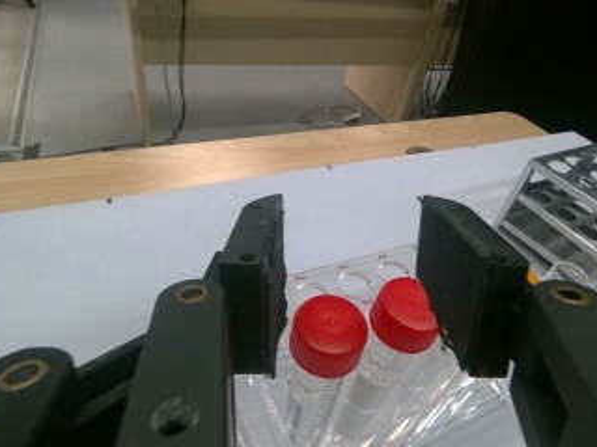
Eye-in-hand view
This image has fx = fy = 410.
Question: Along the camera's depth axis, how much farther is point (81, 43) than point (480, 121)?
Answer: 1777 mm

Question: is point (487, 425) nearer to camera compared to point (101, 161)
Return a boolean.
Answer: True

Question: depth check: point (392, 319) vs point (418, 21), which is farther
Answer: Point (418, 21)

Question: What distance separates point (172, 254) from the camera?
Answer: 291 mm

